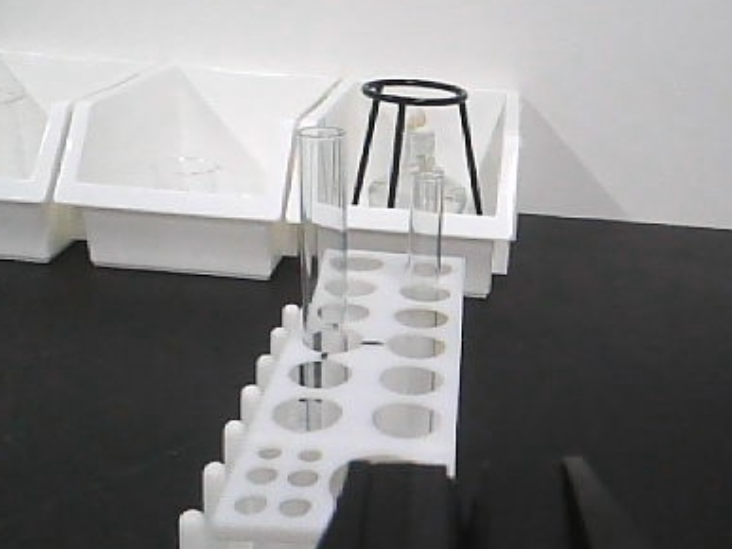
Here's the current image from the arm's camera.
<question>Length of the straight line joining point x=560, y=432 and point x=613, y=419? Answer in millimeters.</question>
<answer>Just about 36 millimeters.</answer>
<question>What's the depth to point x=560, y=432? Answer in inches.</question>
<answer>The camera is 19.6 inches from point x=560, y=432.</answer>
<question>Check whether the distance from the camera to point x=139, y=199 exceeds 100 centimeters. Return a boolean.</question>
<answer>False</answer>
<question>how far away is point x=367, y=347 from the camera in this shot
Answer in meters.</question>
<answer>Somewhere near 0.367 meters.</answer>
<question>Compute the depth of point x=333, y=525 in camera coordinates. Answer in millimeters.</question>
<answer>100 millimeters from the camera.</answer>
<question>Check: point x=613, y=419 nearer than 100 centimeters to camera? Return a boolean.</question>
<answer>True</answer>
